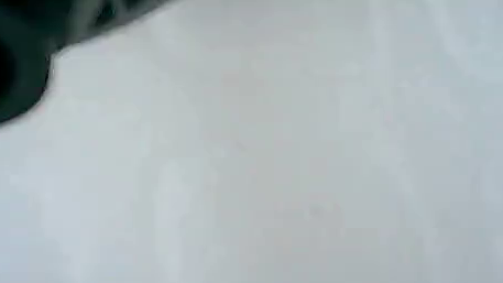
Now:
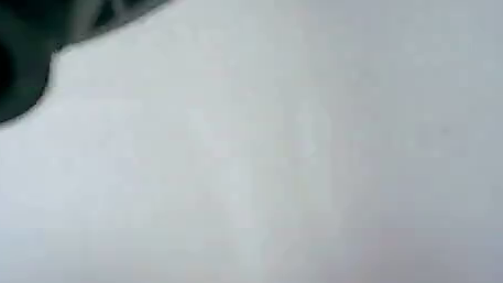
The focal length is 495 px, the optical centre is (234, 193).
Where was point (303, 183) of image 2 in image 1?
[157, 259]
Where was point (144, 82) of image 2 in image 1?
[3, 150]
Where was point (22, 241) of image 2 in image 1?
out of view
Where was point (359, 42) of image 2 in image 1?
[240, 117]
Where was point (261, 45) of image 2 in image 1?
[135, 117]
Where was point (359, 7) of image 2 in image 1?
[245, 82]
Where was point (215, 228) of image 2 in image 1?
out of view
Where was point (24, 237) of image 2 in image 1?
out of view
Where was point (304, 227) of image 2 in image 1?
out of view
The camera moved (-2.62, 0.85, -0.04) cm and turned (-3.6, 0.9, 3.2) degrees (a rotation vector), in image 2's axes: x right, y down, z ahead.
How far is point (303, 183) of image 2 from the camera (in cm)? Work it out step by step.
In image 1: (157, 259)
Lens distortion: small
Corrected for the turn = (157, 259) rotated by (3.6, -0.9, -3.2) degrees = (152, 232)
Parallax in x = 152 - 303 = -151 px
Pixels from centre = 152 - 234 = -82 px
Depth = (focal length * move right - pixels from centre * move ahead) / parallax = (495 * (-2.62) - (-82) * (-0.04)) / (-151) = (-1296.9 - 3.28) / (-151) = -1300.18 / (-151) = 8.6 cm
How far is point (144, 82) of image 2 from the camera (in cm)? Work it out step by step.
In image 1: (3, 150)
Lens distortion: small
Corrected for the turn = (3, 150) rotated by (3.6, -0.9, -3.2) degrees = (-11, 131)
Parallax in x = -11 - 144 = -155 px
Pixels from centre = -11 - 234 = -245 px
Depth = (focal length * move right - pixels from centre * move ahead) / parallax = (495 * (-2.62) - (-245) * (-0.04)) / (-155) = (-1296.9 - 9.8) / (-155) = -1306.7 / (-155) = 8.4 cm
